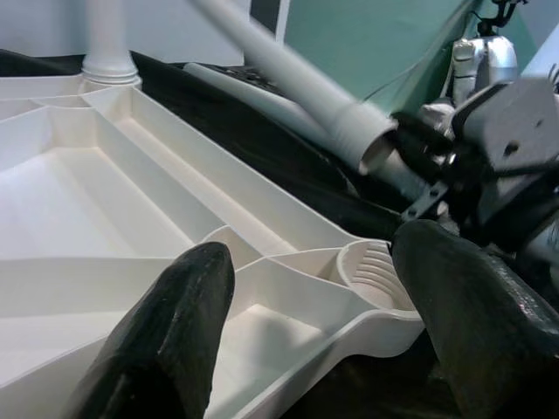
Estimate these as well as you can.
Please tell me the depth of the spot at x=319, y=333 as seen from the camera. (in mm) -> 177 millimetres
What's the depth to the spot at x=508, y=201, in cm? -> 19.5 centimetres
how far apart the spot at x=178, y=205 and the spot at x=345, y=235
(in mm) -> 114 millimetres
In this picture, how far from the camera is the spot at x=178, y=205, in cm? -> 24.4 centimetres
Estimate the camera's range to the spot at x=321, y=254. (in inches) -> 8.3 inches
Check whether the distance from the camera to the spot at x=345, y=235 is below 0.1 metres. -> no
